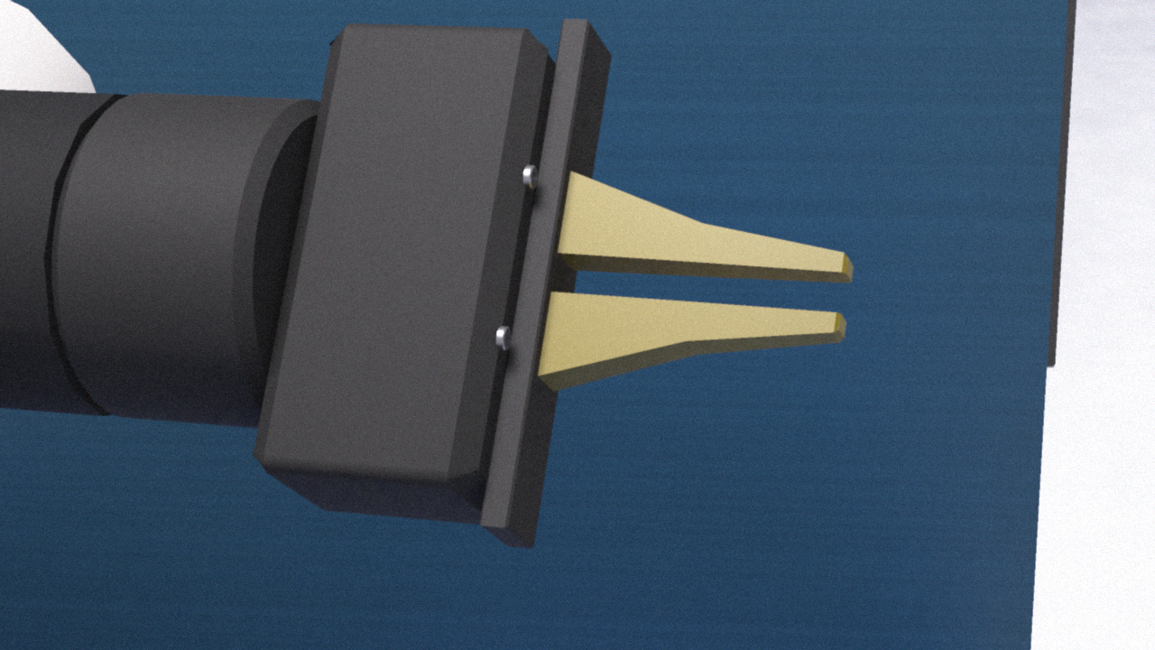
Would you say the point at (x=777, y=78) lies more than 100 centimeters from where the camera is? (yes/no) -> no
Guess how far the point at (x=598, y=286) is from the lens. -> 84.5 centimeters
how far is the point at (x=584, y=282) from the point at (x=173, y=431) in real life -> 15.7 centimeters
